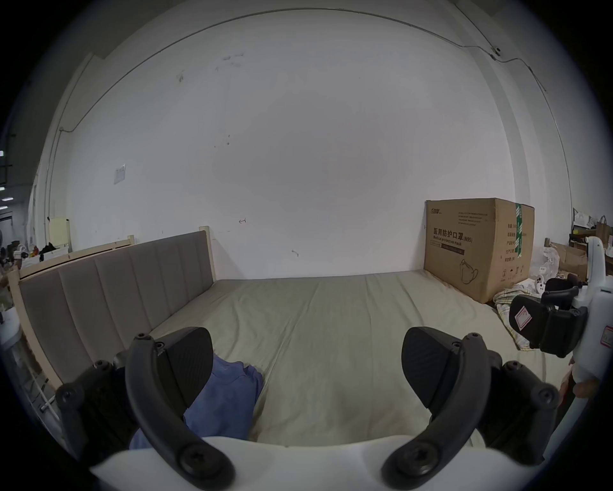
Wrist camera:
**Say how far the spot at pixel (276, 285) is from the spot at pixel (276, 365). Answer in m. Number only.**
0.622

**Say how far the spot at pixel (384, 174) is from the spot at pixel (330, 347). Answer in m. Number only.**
1.046

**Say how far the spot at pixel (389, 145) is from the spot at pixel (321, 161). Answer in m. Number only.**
0.477

